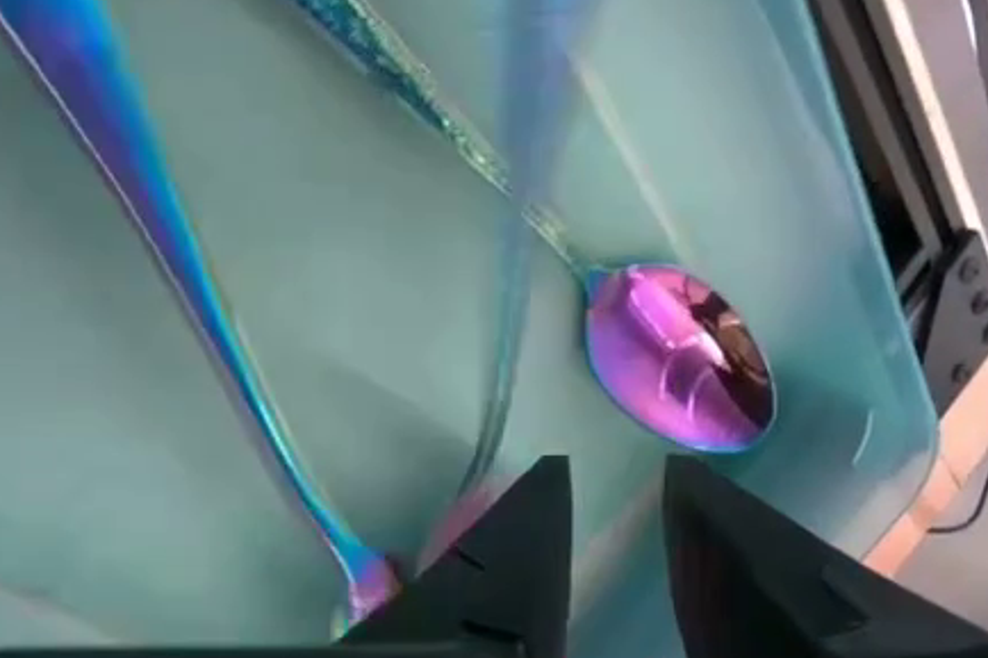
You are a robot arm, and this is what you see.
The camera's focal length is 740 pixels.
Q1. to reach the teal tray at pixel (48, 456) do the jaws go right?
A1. no

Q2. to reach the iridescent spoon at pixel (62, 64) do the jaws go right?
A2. no

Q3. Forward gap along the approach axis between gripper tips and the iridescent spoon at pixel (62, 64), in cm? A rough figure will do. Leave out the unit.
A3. 4

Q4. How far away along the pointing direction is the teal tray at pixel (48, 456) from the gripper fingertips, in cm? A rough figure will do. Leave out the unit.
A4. 4

